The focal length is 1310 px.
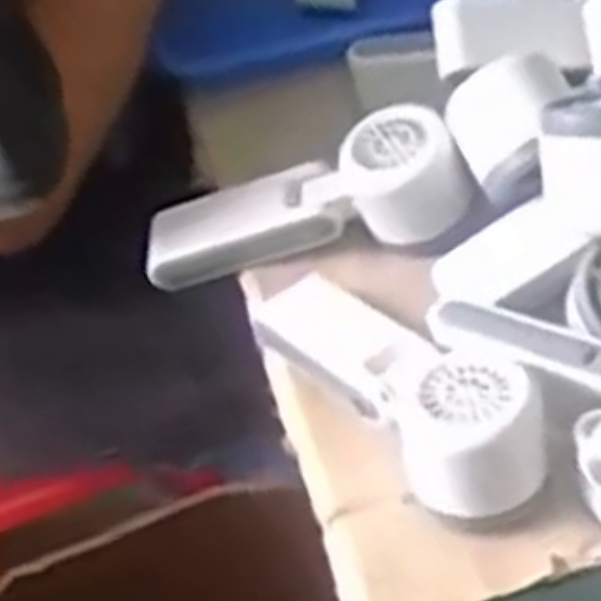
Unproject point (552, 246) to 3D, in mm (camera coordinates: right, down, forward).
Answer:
(118, -25, 606)

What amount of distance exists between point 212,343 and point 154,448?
12.1 centimetres

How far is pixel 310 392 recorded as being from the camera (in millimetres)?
608

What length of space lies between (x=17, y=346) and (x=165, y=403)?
4.28 inches

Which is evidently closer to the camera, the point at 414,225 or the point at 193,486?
the point at 414,225

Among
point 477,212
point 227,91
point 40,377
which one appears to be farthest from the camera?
point 40,377

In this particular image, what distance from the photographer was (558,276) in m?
0.608

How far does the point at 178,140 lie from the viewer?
2.617 feet

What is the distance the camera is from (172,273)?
27.86 inches

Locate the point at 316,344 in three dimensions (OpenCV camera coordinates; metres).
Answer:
(0.008, 0.020, 0.603)

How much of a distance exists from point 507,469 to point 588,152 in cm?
14.2

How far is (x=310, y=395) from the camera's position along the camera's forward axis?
609 millimetres

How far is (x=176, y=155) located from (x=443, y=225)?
20.7 centimetres

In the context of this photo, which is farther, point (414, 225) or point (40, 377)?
point (40, 377)

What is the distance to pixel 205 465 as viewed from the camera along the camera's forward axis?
98.2 centimetres

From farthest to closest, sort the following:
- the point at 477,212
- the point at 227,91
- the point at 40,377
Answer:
the point at 40,377 > the point at 227,91 > the point at 477,212

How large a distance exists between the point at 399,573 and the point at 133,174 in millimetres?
365

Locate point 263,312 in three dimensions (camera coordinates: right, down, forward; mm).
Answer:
(-18, 6, 641)

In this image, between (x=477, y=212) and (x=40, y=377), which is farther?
(x=40, y=377)

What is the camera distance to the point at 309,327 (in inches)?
24.26

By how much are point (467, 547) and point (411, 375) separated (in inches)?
3.21

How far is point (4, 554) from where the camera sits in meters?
1.100

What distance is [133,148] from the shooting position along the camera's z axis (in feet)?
2.655
